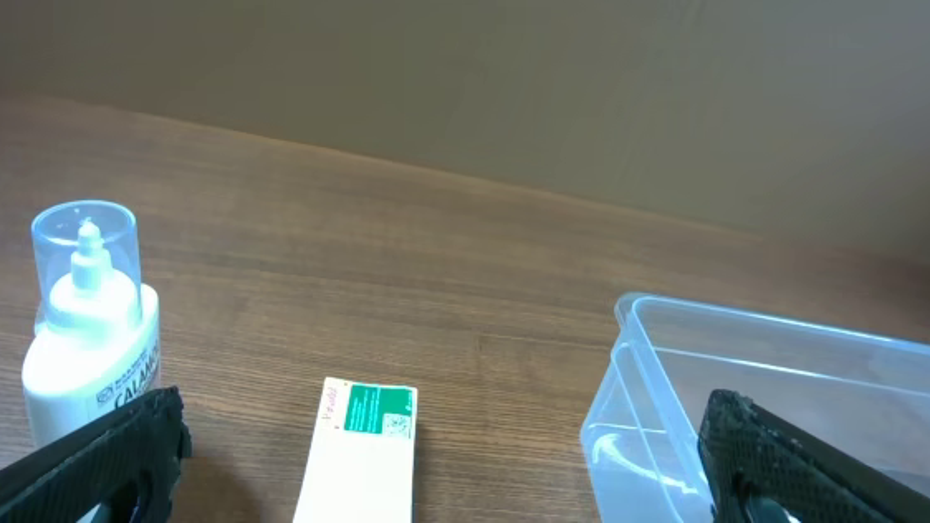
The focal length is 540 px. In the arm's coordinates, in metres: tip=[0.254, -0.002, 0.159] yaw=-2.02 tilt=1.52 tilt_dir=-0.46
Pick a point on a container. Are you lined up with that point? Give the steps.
Container: pixel (877, 391)
Where the gripper would land if lowered straight down: below the image
Offset right in the image ~ 0.294 m
Offset up in the image ~ 0.168 m
Image right, in the arm's axes = (cos(yaw), sin(yaw)) = (cos(-2.02), sin(-2.02)) = (-0.434, -0.901)
Image up, in the arm's axes = (-sin(yaw), cos(yaw)) = (0.901, -0.434)
Move = offset right * image right + offset up * image up = 0.294 * (-0.434, -0.901) + 0.168 * (0.901, -0.434) = (0.024, -0.338) m
Target = tip + move = (0.254, -0.002) + (0.024, -0.338) = (0.278, -0.340) m
Length of the move = sqrt(0.024**2 + (-0.338)**2) = 0.339 m
Lined up (within 0.02 m)? 0.339 >= 0.02, so no
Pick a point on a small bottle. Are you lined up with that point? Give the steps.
Small bottle: pixel (90, 366)
Where the gripper would land if lowered straight down: below the image
Offset right in the image ~ -0.108 m
Offset up in the image ~ 0.070 m
Image right, in the arm's axes = (cos(yaw), sin(yaw)) = (cos(-2.02), sin(-2.02)) = (-0.434, -0.901)
Image up, in the arm's axes = (-sin(yaw), cos(yaw)) = (0.901, -0.434)
Move = offset right * image right + offset up * image up = -0.108 * (-0.434, -0.901) + 0.070 * (0.901, -0.434) = (0.110, 0.067) m
Target = tip + move = (0.254, -0.002) + (0.110, 0.067) = (0.364, 0.065) m
Length of the move = sqrt(0.110**2 + 0.067**2) = 0.129 m
Lined up (within 0.02 m)? 0.129 >= 0.02, so no
